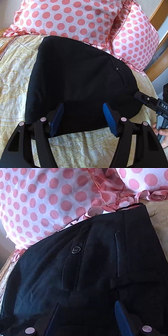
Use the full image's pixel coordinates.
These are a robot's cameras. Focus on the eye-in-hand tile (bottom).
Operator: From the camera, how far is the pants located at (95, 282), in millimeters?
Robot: ~137 millimeters
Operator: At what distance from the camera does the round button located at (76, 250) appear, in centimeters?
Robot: ~19.6 centimeters
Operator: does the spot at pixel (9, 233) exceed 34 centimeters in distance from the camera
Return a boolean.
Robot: true
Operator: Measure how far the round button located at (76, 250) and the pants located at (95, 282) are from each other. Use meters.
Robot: ~0.073 meters
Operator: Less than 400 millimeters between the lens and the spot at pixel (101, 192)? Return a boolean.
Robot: true
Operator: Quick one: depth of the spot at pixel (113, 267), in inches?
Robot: ~5.3 inches
